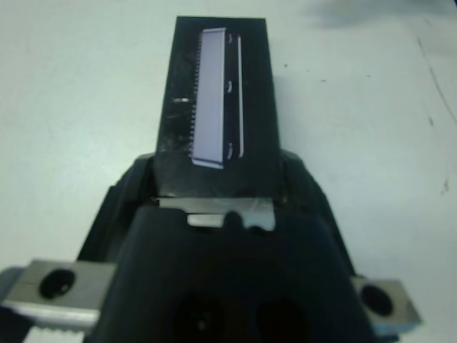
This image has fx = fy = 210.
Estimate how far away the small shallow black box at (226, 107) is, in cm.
10.3
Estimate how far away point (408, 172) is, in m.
0.151
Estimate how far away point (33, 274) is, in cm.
4.9
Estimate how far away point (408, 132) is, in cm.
15.8
